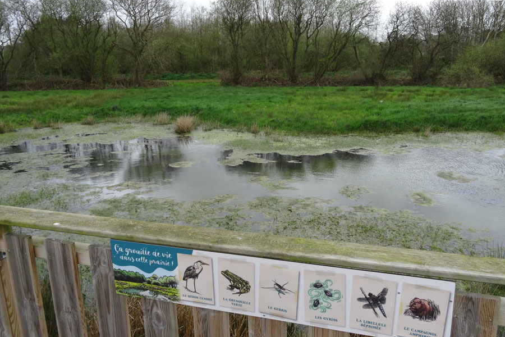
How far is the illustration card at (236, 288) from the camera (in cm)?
136.5
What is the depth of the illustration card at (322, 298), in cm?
129.5
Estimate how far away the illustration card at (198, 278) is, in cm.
140.8
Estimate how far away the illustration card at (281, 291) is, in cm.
132.9
